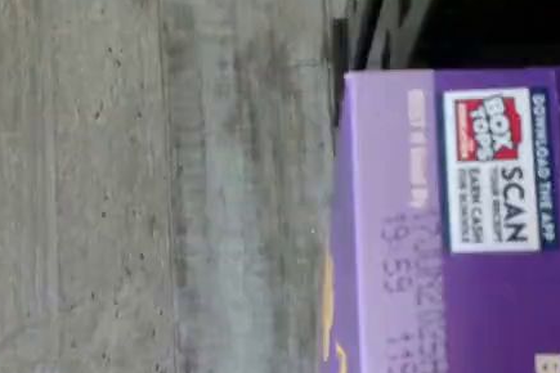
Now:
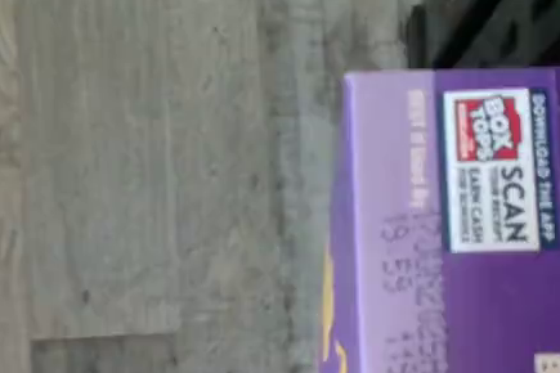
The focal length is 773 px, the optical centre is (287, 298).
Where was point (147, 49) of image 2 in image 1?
[30, 74]
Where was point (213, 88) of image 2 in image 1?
[105, 116]
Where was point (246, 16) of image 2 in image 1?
[145, 34]
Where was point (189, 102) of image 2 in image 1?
[77, 133]
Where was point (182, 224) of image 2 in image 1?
[64, 275]
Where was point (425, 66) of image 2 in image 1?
hidden
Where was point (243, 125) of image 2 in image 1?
[140, 159]
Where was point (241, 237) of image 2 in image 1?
[134, 290]
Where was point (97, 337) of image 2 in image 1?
out of view
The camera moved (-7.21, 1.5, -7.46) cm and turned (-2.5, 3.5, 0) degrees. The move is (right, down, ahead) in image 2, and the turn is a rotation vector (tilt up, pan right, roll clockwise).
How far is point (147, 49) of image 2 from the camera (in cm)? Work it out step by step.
In image 1: (30, 74)
Lens distortion: small
Corrected for the turn = (30, 74) rotated by (2.5, -3.5, 0) degrees = (-28, 31)
Shift in x = -28 - 147 = -175 px
Pixels from centre = -28 - 287 = -315 px
Depth = (focal length · move right - pixels from centre · move ahead) / shift = (773 · (-7.21) - (-315) · (-7.46)) / (-175) = (-5573.33 - 2349.9) / (-175) = -7923.23 / (-175) = 45.3 cm
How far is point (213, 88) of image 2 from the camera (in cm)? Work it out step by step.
In image 1: (105, 116)
Lens distortion: small
Corrected for the turn = (105, 116) rotated by (2.5, -3.5, 0) degrees = (52, 77)
Shift in x = 52 - 213 = -161 px
Pixels from centre = 52 - 287 = -235 px
Depth = (focal length · move right - pixels from centre · move ahead) / shift = (773 · (-7.21) - (-235) · (-7.46)) / (-161) = (-5573.33 - 1753.1) / (-161) = -7326.43 / (-161) = 45.5 cm
